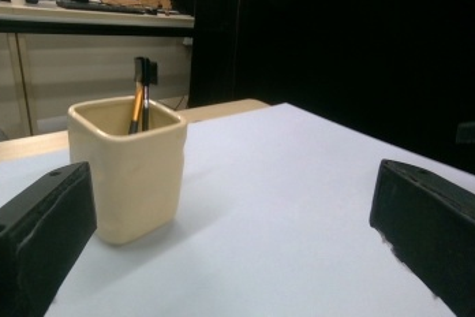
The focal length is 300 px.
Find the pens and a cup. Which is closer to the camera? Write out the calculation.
Pens: at (137, 105), depth ~ 28.6 cm
Cup: at (126, 167), depth ~ 22.2 cm
Comparison: 22.2 < 28.6
Answer: cup
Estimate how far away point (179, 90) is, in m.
1.947
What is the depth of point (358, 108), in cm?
105.6
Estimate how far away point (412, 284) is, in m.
0.272
